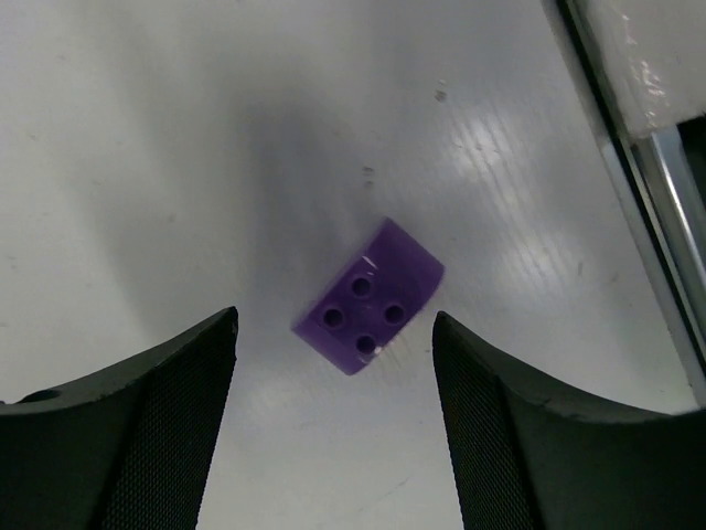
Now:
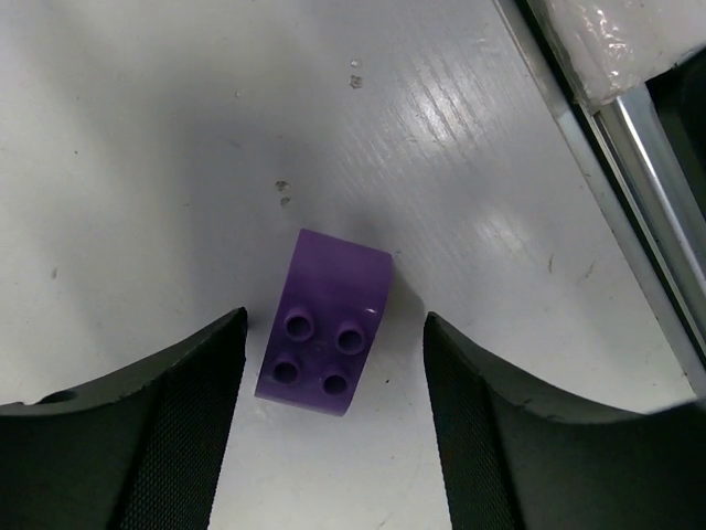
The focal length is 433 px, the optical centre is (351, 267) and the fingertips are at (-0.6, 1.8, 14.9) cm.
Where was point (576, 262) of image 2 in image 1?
[602, 270]
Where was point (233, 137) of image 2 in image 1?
[334, 126]
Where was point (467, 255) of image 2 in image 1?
[510, 252]
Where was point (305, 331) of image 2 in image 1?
[367, 292]
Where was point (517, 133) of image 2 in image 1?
[566, 155]
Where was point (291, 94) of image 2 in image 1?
[387, 98]
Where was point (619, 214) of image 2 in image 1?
[644, 235]
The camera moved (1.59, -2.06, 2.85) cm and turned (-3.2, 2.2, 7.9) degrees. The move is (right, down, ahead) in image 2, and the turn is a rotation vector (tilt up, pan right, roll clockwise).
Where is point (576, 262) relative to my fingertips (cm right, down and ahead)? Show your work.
Match in image 1: (602, 270)
Lens distortion: small
With the camera's turn undone = (602, 270) rotated by (3.2, -2.2, -7.9) degrees = (578, 213)
Disparity in y = 213 - 262 = -49 px
Pixels from centre = 213 - 267 = -54 px
Depth = (focal length × move down - pixels from centre × move ahead) / disparity = (433 × (-2.06) - (-54) × 2.85) / (-49) = (-891.98 - (-153.9)) / (-49) = -738.08 / (-49) = 15.1 cm
Right of the camera = (x - centre x) × depth / focal length = (576 - 351) × 15.1 / 433 = 7.8 cm
Down from the camera = (y - centre y) × depth / focal length = (262 - 267) × 15.1 / 433 = -0.2 cm
Offset = (right, down, depth) - fingertips = (7.8, -0.2, 15.1) - (-0.6, 1.8, 14.9) = (8.4, -2.0, 0.2) cm
Would closing now pinch that exact spot? no
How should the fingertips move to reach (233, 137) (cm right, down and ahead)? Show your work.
Match in image 1: (334, 126)
Lens distortion: small
With the camera's turn undone = (334, 126) rotated by (3.2, -2.2, -7.9) degrees = (295, 103)
Disparity in x = 295 - 233 = 62 px
Pixels from centre = 295 - 351 = -56 px
Depth = (focal length × move right - pixels from centre × move ahead) / disparity = (433 × 1.59 - (-56) × 2.85) / 62 = (688.47 - (-159.6)) / 62 = 848.07 / 62 = 13.7 cm
Right of the camera = (x - centre x) × depth / focal length = (233 - 351) × 13.7 / 433 = -3.7 cm
Down from the camera = (y - centre y) × depth / focal length = (137 - 267) × 13.7 / 433 = -4.1 cm
Offset = (right, down, depth) - fingertips = (-3.7, -4.1, 13.7) - (-0.6, 1.8, 14.9) = (-3.1, -5.9, -1.2) cm
Would closing now pinch that exact spot? no
